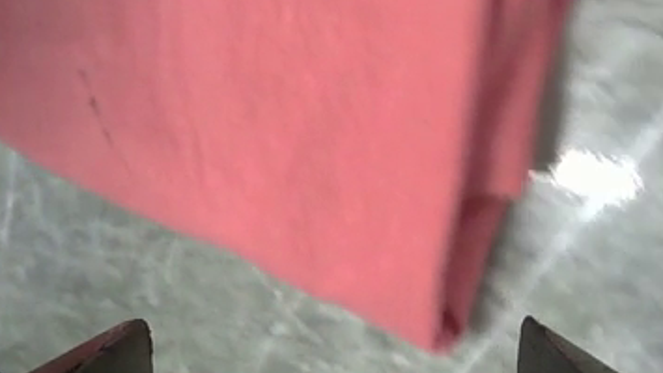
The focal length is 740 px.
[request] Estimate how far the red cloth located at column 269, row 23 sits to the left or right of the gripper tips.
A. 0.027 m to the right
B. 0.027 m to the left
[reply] B
